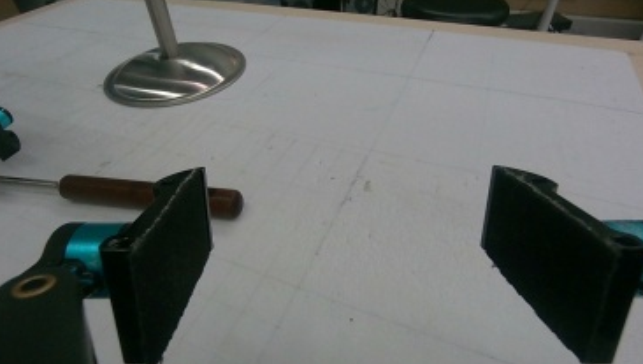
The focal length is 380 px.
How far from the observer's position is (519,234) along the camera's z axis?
90 millimetres

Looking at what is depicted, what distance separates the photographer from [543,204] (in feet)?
0.27

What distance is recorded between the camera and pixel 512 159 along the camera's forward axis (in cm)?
27.8

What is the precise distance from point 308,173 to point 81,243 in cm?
20.3

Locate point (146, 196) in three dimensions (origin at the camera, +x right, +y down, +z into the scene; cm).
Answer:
(-11.2, 0.9, 24.1)

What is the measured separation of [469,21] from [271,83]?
0.92m

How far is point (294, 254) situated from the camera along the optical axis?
0.22m

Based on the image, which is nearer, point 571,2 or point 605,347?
point 605,347

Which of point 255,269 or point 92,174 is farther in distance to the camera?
point 92,174

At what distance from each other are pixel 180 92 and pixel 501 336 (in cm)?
32.2

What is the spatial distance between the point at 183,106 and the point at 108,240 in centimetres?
30.4

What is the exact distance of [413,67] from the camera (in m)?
0.39

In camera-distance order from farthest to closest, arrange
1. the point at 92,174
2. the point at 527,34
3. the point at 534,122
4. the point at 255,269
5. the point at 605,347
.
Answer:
the point at 527,34
the point at 534,122
the point at 92,174
the point at 255,269
the point at 605,347

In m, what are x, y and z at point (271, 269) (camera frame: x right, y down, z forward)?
(-0.028, 0.049, 0.212)

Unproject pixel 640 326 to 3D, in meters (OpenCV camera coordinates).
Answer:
(0.149, 0.068, 0.185)

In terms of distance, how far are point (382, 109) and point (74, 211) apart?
0.808ft

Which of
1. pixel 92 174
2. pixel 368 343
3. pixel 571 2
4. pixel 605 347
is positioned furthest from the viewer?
pixel 571 2

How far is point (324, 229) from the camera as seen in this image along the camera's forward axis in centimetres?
23.2

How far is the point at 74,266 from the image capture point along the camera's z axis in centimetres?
6.9

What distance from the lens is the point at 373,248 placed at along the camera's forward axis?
8.68 inches

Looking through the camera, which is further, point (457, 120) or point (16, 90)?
point (16, 90)

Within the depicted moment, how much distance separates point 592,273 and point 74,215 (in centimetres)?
27.6

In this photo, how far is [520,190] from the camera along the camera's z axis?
89mm
